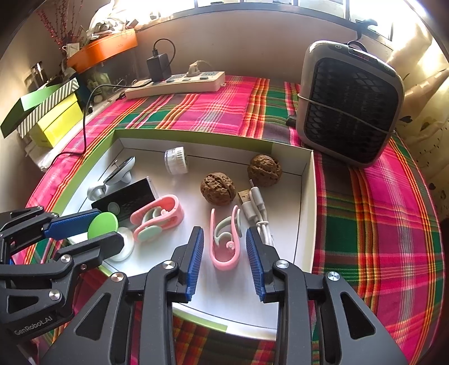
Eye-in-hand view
**Question:** Distance of the small grey heater from the lens?
**Answer:** Approx. 119 mm

**Question:** What's the grasp width for the white cap?
**Answer:** Approx. 21 mm

**Question:** Estimate the distance between the camera and the white cap.
**Answer:** Approx. 154 mm

**Question:** Please estimate how far the white cap seen at (x=175, y=160) lies from the pink clip seen at (x=225, y=247).
**Answer:** Approx. 89 mm

